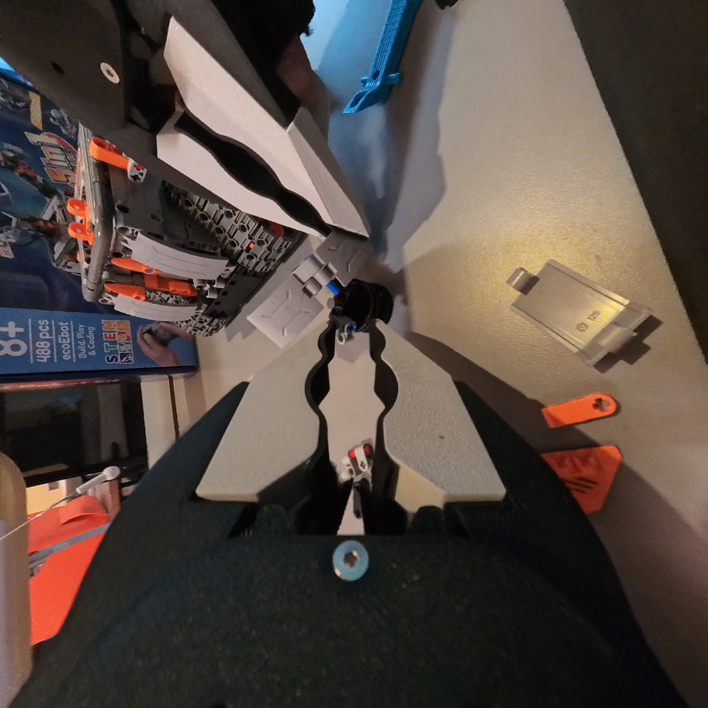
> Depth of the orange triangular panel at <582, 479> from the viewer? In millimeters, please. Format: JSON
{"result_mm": 113}
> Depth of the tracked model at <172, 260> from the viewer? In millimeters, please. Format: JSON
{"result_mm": 190}
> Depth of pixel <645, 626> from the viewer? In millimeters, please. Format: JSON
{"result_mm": 105}
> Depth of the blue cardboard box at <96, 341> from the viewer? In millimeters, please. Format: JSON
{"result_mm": 299}
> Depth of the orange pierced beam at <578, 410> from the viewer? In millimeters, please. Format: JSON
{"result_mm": 111}
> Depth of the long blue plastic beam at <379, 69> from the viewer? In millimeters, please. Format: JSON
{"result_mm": 162}
